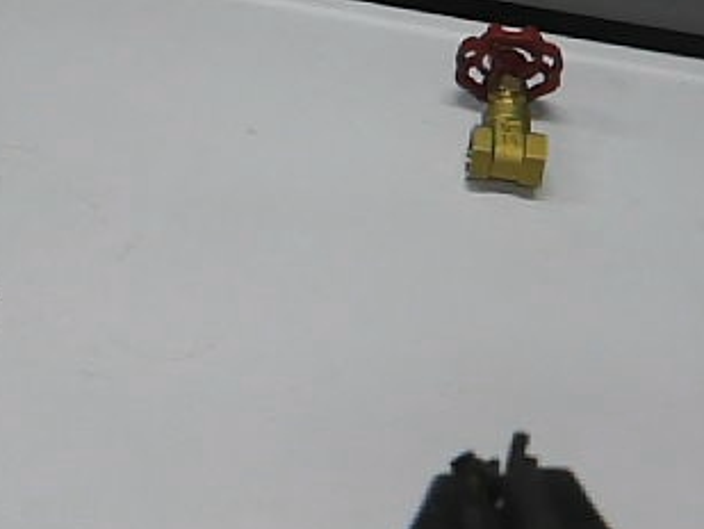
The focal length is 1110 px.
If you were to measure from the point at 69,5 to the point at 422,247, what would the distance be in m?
0.214

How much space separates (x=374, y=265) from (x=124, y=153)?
118 millimetres

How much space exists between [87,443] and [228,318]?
0.073 m

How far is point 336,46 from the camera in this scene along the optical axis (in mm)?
561

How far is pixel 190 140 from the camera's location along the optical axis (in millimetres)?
503

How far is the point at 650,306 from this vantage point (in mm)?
465

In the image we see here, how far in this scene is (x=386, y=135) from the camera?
20.50 inches

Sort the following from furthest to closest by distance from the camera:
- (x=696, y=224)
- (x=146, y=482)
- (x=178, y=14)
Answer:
(x=178, y=14) → (x=696, y=224) → (x=146, y=482)

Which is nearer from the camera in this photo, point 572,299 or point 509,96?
point 572,299

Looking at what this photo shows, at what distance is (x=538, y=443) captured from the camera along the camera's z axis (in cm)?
41.2

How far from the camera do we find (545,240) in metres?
0.485

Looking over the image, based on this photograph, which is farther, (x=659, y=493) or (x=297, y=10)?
(x=297, y=10)

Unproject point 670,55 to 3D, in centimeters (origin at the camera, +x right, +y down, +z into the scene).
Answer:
(17.2, -11.3, 59.1)

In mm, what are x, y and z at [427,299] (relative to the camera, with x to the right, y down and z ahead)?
(30, 14, 455)

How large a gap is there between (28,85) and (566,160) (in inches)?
9.54

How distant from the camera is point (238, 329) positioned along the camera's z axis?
17.10 inches

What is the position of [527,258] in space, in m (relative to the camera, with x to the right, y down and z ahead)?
(0.075, -0.003, 0.476)

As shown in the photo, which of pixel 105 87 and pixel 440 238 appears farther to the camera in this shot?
pixel 105 87

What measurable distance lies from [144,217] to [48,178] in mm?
43

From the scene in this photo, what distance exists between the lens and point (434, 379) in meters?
0.427

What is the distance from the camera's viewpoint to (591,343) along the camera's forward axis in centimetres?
44.8

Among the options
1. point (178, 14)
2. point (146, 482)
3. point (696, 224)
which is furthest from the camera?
point (178, 14)

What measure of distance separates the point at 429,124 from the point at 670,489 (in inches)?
8.37
